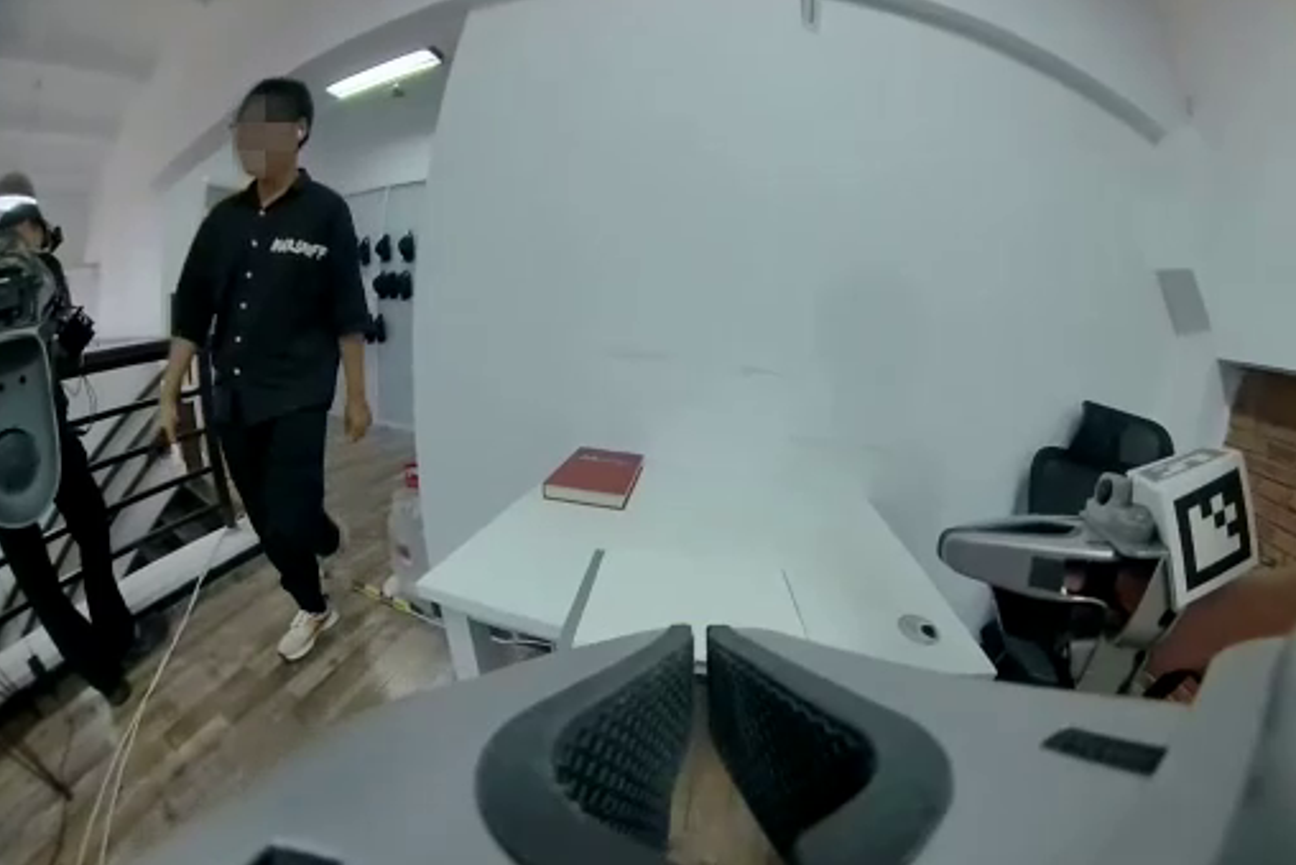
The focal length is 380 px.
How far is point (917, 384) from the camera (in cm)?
86.8
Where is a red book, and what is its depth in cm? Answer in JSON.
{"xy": [598, 475], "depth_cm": 80.6}
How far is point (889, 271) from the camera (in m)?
0.810
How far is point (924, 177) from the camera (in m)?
0.739
